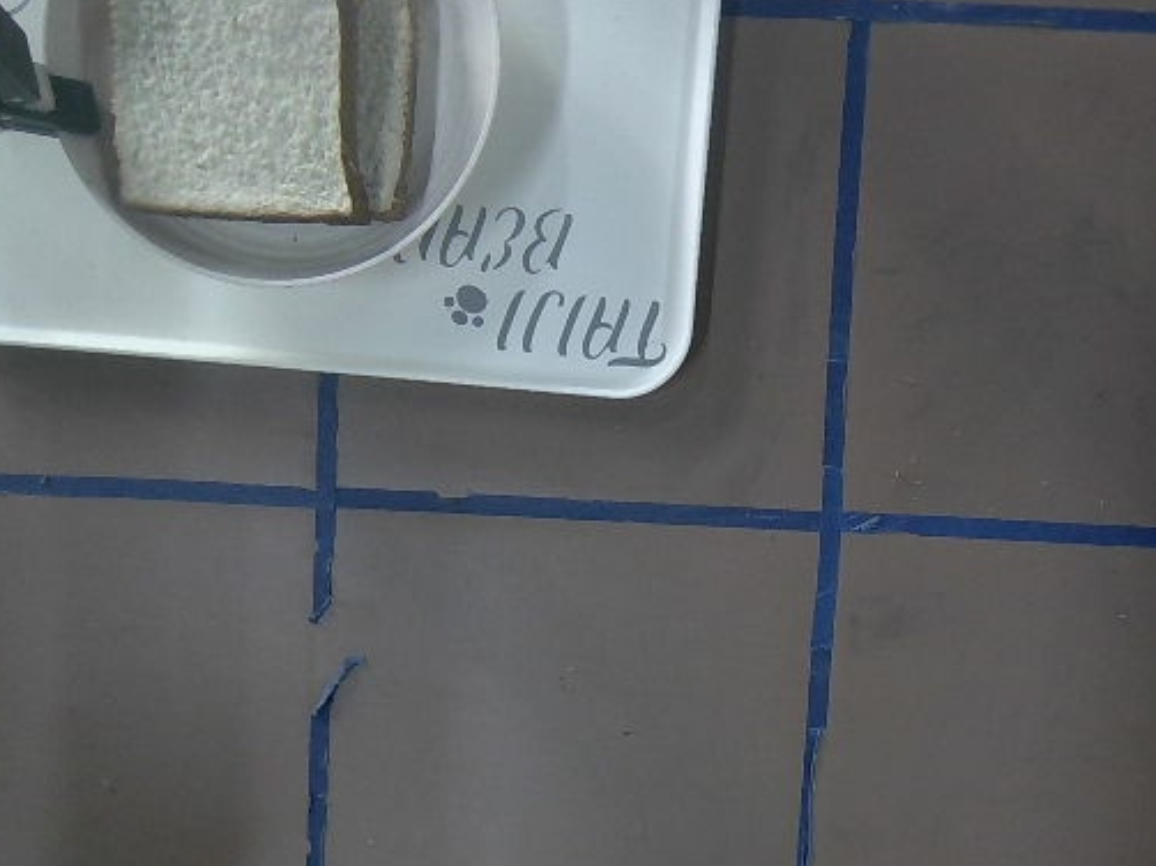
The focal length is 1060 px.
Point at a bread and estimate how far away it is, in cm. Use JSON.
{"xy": [233, 74], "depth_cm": 44.0}
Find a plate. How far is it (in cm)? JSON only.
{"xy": [459, 51], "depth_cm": 48.5}
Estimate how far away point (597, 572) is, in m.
0.51
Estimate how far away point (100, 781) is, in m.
0.52
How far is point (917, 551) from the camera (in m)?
0.51
